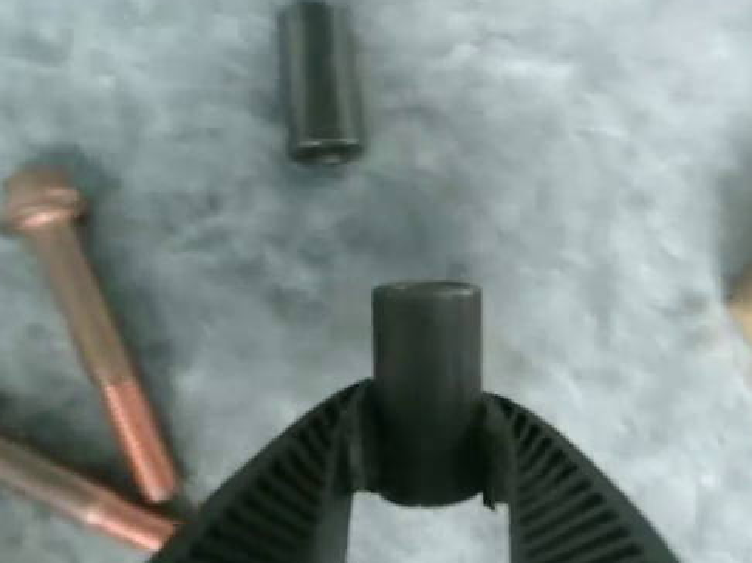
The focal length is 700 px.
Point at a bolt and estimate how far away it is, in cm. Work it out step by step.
Position in the image: (41, 211)
Opposite edges: (23, 171), (169, 454)
Apparent span = √((169 − 23)² + (454 − 171)²) = 318 px
Physical span ≈ 6.9 cm
Distance from the camera = focal length × physical span ÷ apparent span = 700 × 6.9 ÷ 318 = 15.2 cm
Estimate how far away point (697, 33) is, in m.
0.188
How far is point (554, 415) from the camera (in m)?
0.167
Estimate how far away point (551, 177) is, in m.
0.176
